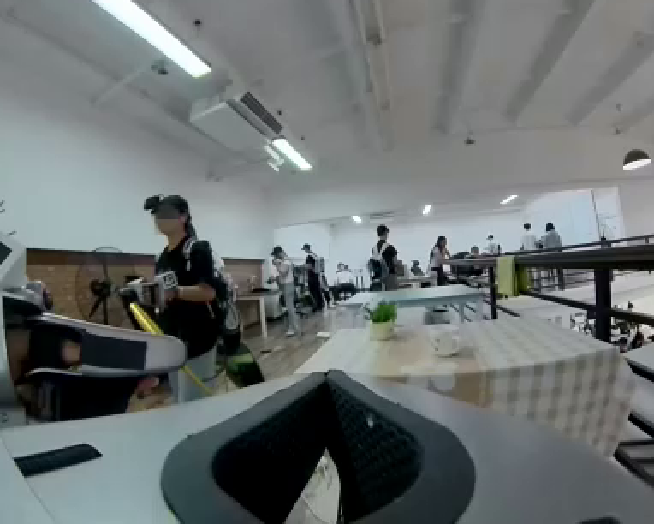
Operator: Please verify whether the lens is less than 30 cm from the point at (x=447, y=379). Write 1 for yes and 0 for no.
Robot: 0
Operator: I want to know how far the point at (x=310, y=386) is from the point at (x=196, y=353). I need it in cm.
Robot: 118.2 cm.
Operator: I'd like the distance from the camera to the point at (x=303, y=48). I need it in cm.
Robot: 176.7 cm.
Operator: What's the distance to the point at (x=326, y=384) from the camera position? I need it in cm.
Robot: 10.2 cm.
